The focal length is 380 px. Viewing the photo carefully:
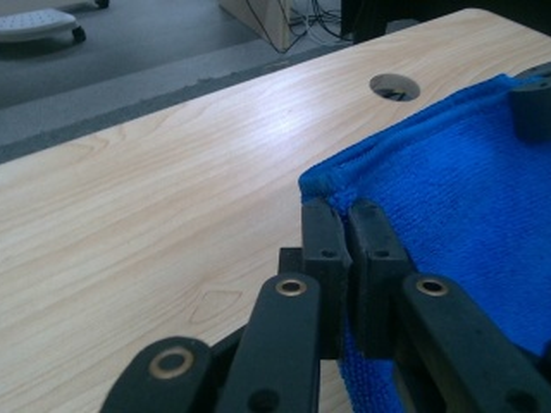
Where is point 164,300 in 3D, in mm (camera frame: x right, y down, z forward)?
(-61, 52, 210)

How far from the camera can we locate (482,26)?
44.6 centimetres

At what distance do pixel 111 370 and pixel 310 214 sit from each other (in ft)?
0.481

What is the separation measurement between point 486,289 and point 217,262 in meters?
0.145

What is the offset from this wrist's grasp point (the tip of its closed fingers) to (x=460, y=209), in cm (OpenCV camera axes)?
(5.0, -0.7, 1.9)

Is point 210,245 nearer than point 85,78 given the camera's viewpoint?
Yes

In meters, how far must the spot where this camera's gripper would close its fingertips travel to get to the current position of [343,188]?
0.014

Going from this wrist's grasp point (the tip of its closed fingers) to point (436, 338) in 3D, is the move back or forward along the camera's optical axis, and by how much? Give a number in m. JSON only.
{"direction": "back", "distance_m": 0.058}

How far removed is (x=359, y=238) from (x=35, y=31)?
1.794 meters

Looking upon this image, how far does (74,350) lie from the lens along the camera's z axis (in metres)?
0.193

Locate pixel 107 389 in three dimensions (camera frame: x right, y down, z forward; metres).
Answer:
(-0.079, 0.087, 0.181)

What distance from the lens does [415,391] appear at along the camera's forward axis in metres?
0.064

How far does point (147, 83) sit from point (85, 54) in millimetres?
349

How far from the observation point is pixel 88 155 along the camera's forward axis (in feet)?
0.946

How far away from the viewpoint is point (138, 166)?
281mm

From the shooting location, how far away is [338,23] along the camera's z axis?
1.756 m

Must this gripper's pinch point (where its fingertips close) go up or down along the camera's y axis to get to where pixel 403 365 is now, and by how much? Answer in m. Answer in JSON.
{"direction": "down", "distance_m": 0.023}

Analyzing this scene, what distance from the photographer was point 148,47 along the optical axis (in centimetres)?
158.1

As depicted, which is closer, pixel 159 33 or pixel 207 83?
pixel 207 83

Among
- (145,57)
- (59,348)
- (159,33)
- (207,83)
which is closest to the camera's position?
(59,348)

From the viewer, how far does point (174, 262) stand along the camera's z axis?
0.743ft

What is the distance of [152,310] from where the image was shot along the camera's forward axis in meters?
0.206

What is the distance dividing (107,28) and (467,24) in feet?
5.461

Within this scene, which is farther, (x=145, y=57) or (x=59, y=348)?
(x=145, y=57)

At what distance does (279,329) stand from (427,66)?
0.395 meters

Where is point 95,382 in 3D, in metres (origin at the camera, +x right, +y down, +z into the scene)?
(-0.085, 0.084, 0.183)

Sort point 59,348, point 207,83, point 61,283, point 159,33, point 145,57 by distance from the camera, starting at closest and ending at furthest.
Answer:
point 59,348
point 61,283
point 207,83
point 145,57
point 159,33
